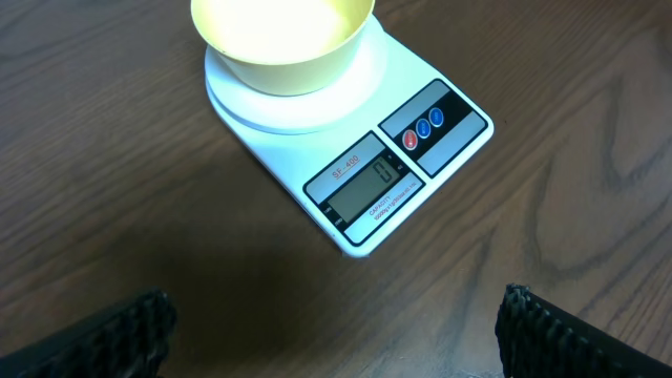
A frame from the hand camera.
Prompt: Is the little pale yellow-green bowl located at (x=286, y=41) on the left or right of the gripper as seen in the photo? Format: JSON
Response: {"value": "left"}

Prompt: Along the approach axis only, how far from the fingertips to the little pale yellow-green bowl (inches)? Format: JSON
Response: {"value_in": 7.9}

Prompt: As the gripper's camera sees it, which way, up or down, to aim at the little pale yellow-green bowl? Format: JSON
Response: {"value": "up"}

